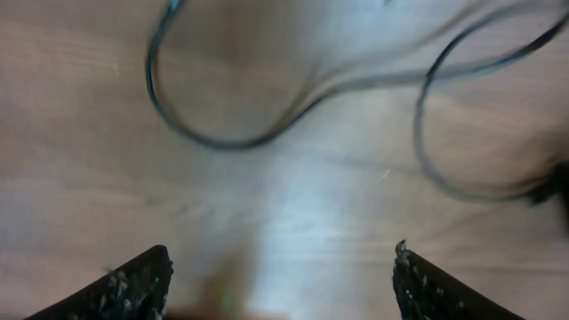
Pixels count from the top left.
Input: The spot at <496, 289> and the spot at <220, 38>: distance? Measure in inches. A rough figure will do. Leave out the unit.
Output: 17
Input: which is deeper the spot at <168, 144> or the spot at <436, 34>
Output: spot at <168, 144>
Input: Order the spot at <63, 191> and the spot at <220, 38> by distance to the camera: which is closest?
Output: spot at <220, 38>
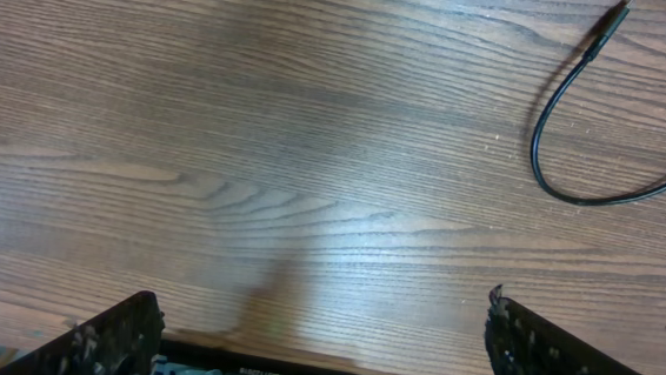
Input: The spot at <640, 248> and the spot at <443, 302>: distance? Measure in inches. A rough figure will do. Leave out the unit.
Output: 7
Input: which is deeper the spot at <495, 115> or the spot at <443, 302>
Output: spot at <443, 302>
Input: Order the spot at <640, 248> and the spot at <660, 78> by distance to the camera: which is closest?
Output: spot at <660, 78>
